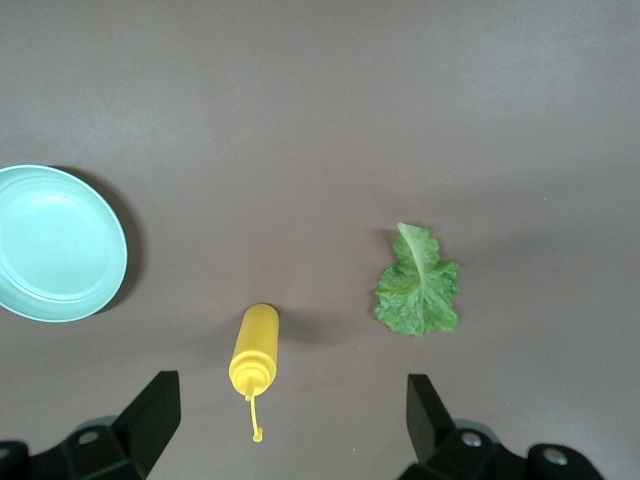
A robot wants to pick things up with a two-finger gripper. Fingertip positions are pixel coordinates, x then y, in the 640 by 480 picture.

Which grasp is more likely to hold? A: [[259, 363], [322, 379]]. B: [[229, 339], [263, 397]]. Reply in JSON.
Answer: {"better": "B", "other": "finger_hits_object"}

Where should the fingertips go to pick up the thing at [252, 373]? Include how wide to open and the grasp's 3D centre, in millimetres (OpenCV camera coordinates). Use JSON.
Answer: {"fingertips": [[221, 359], [285, 374]], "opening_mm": 67, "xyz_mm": [-71, 129, 397]}

